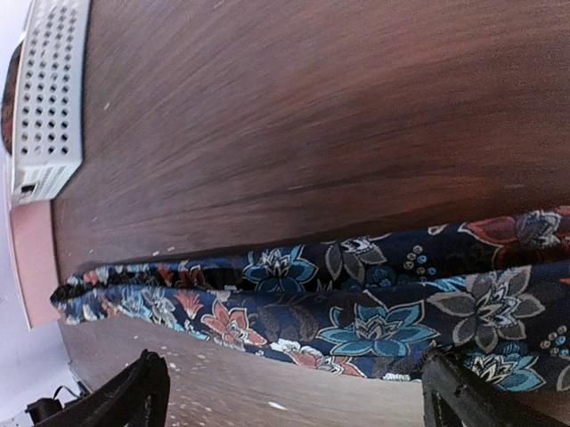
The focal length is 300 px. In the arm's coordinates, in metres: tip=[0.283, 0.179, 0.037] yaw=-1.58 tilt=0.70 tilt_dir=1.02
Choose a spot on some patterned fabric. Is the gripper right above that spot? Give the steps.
Patterned fabric: at (357, 307)
Going straight down, the gripper lands at: (318, 354)
Error right in the image ≈ 0.015 m
Error up in the image ≈ 0.022 m
Image right, in the arm's axes = (cos(yaw), sin(yaw)) = (cos(-1.58), sin(-1.58)) = (-0.009, -1.000)
Image up, in the arm's axes = (-sin(yaw), cos(yaw)) = (1.000, -0.009)
Move = error right × image right + error up × image up = 0.015 × (-0.009, -1.000) + 0.022 × (1.000, -0.009) = (0.022, -0.015) m
Goal = tip + move = (0.283, 0.179) + (0.022, -0.015) = (0.305, 0.164) m
Distance to move = √(0.022² + (-0.015)²) = 0.027 m
Lined up (within 0.02 m)? 0.027 ≥ 0.02, so no
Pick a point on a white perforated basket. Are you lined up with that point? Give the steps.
White perforated basket: at (46, 146)
Going straight down, the gripper lands at: (318, 354)
Error right in the image ≈ -0.293 m
Error up in the image ≈ 0.117 m
Image right, in the arm's axes = (cos(yaw), sin(yaw)) = (cos(-1.58), sin(-1.58)) = (-0.009, -1.000)
Image up, in the arm's axes = (-sin(yaw), cos(yaw)) = (1.000, -0.009)
Move = error right × image right + error up × image up = -0.293 × (-0.009, -1.000) + 0.117 × (1.000, -0.009) = (0.120, 0.292) m
Goal = tip + move = (0.283, 0.179) + (0.120, 0.292) = (0.403, 0.471) m
Distance to move = √(0.120² + 0.292²) = 0.316 m
Lined up (within 0.02 m)? 0.316 ≥ 0.02, so no
